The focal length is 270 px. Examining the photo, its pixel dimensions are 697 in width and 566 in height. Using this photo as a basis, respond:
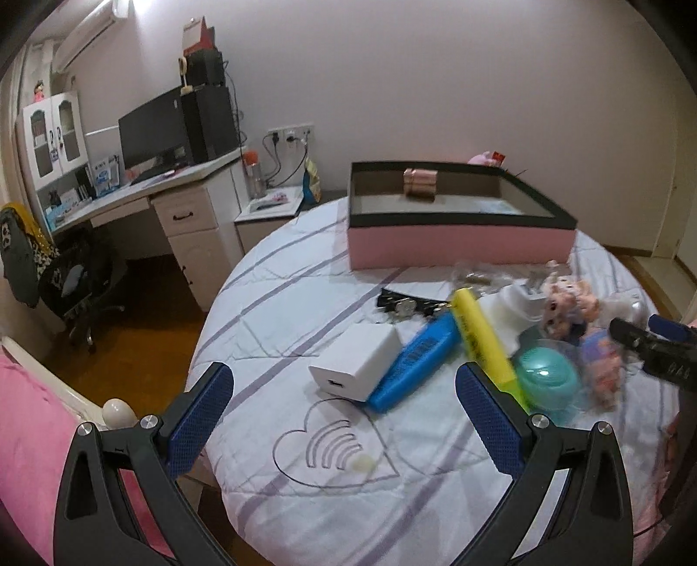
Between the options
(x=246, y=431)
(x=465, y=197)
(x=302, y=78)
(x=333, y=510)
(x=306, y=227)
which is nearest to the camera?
(x=333, y=510)

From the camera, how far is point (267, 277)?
0.878 ft

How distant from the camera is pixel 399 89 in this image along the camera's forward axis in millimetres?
1059

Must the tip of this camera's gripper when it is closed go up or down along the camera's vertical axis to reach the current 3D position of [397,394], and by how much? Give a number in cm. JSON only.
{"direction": "down", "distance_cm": 3.0}

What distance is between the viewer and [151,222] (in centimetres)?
160.3

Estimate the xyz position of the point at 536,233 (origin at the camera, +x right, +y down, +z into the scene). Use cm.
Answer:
(21.3, -5.8, 23.3)

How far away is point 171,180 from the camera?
0.856 m

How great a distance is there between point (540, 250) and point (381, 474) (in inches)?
11.05

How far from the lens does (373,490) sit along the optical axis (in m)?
0.109

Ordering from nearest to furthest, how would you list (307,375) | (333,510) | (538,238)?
(333,510)
(307,375)
(538,238)

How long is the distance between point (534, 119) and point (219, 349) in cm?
180.2

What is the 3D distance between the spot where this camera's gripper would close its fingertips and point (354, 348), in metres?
0.027

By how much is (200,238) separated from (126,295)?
1131 mm

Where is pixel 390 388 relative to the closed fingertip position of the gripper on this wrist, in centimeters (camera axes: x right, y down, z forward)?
(2.9, 2.6, 2.0)

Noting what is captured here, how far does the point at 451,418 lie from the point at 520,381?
0.049m

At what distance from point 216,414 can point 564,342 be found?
0.238 metres

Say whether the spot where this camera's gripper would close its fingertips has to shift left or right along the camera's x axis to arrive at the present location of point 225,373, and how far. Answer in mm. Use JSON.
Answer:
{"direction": "left", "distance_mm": 48}

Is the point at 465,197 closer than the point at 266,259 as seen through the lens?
No

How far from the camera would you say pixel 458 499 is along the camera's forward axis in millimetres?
97

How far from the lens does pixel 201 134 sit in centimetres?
92.8

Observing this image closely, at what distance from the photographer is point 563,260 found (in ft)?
0.815

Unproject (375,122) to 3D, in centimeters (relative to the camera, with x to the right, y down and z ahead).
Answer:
(17.2, -83.7, 118.0)

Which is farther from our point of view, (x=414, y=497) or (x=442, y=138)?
(x=442, y=138)

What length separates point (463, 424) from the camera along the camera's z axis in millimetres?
133

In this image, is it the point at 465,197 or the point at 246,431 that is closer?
the point at 246,431

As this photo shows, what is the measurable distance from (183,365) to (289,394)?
1.173 m

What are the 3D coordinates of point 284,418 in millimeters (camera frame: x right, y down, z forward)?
(-35, 81, 148)
